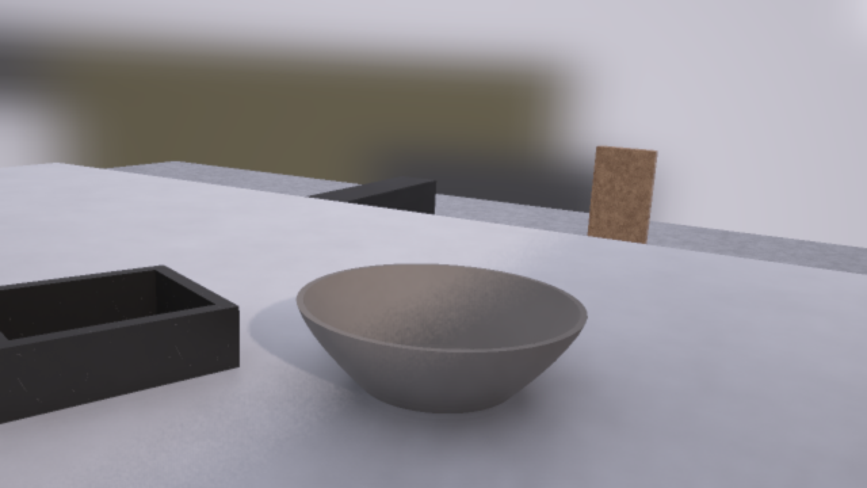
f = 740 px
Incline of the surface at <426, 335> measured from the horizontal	47 deg
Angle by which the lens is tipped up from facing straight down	77 deg
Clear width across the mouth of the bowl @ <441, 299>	12.5 cm
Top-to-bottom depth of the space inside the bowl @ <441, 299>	3.5 cm
